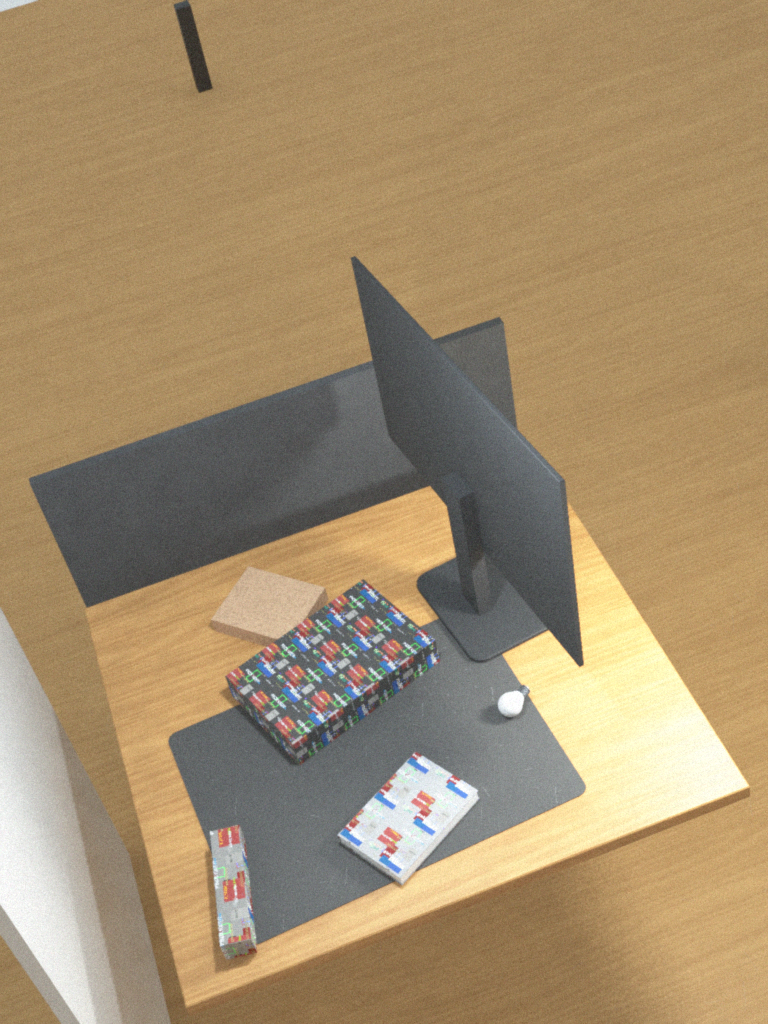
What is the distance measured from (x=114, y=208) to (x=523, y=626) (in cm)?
292.0

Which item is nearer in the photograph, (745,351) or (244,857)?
(244,857)

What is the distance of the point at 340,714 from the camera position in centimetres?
226.5

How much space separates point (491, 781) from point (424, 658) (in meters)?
0.24

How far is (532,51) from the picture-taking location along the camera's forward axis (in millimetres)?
5092

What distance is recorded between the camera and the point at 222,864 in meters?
2.12

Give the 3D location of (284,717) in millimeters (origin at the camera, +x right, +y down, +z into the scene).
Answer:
(-151, 312, 2265)

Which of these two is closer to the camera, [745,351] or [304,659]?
[304,659]

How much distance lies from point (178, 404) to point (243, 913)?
2212mm

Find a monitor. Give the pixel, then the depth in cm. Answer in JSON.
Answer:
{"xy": [479, 492], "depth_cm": 219.7}

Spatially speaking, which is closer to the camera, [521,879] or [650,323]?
[521,879]

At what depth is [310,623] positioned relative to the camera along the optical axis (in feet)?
7.84

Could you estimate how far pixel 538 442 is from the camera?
3.73m

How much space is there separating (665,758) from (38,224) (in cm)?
332.1

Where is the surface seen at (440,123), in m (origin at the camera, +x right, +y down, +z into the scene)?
(0.184, -1.267, 4.863)

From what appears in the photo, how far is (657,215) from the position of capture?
4322 mm

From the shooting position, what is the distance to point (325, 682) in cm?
230.0

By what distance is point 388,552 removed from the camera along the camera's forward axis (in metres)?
2.55
